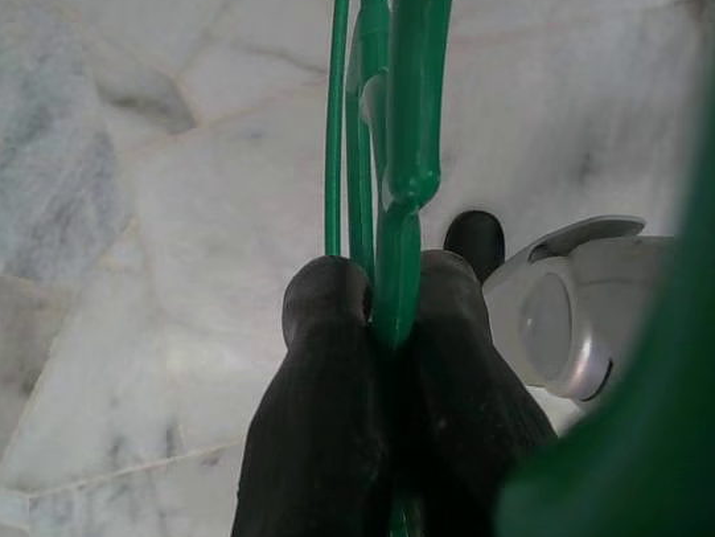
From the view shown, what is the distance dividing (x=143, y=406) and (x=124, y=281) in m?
0.17

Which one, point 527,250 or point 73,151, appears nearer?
point 527,250

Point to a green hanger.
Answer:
(401, 136)

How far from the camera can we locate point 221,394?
2.225 ft

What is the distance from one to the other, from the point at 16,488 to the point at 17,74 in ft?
1.76

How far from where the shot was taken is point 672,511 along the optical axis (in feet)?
0.25

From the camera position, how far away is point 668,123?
0.61m

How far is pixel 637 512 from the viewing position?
7.7cm

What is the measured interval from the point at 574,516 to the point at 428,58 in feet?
0.21

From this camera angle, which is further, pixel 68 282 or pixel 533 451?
pixel 68 282

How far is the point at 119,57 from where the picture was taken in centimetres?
61.1

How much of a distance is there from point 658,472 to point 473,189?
1.802 feet

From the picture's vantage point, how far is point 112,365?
67.0cm

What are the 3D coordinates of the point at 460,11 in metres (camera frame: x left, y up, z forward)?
(-0.112, 0.279, 0.574)

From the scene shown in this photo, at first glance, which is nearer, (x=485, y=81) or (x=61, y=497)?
(x=485, y=81)

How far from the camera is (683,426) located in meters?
0.09

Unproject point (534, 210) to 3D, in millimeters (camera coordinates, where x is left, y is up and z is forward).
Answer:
(-203, 66, 619)

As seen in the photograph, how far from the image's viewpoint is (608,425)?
0.09 metres
